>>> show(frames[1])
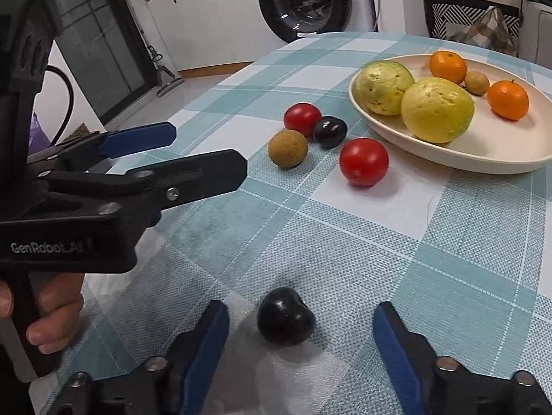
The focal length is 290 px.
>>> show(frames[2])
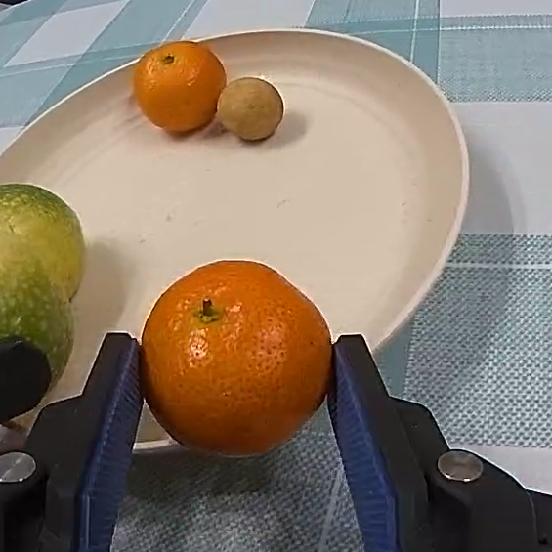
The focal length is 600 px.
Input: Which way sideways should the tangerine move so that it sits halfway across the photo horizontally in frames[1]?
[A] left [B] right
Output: A
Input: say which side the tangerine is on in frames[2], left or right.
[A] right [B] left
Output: B
